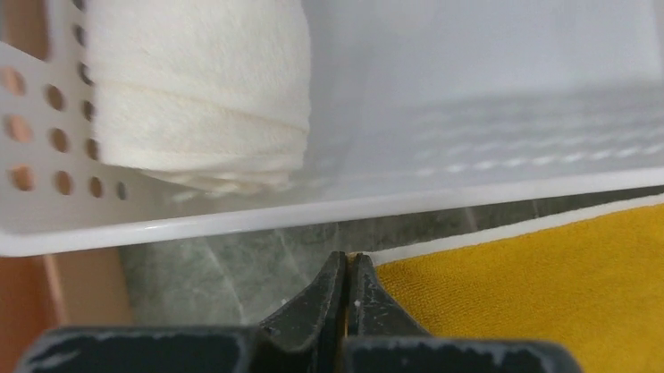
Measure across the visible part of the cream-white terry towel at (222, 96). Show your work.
True size ≈ 7.3 cm
Opposite edges: (94, 96), (308, 96)
Size in pixels = 308 − 94 = 214 px
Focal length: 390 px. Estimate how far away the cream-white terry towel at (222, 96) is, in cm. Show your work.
Distance = focal length × true size / size in pixels = 390 × 7.3 / 214 = 13.3 cm
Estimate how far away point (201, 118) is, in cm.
12.8
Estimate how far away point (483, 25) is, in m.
0.194
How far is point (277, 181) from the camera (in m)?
0.156
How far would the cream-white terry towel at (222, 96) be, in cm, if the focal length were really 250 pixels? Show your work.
Distance = focal length × true size / size in pixels = 250 × 7.3 / 214 = 8.5 cm
